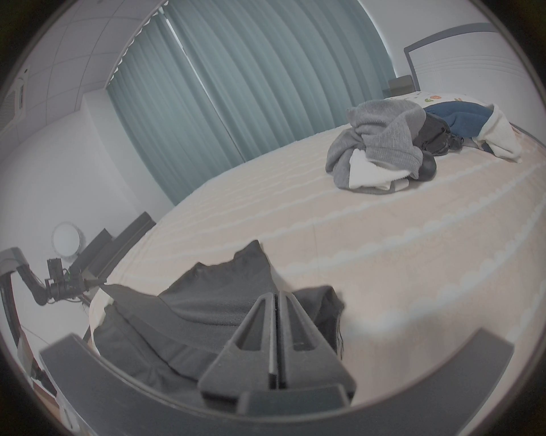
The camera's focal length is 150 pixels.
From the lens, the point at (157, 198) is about 200.4 centimeters away.
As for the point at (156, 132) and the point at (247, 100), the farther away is the point at (156, 132).
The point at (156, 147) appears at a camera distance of 158.1 centimeters.
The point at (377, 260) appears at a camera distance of 12.9 centimeters.
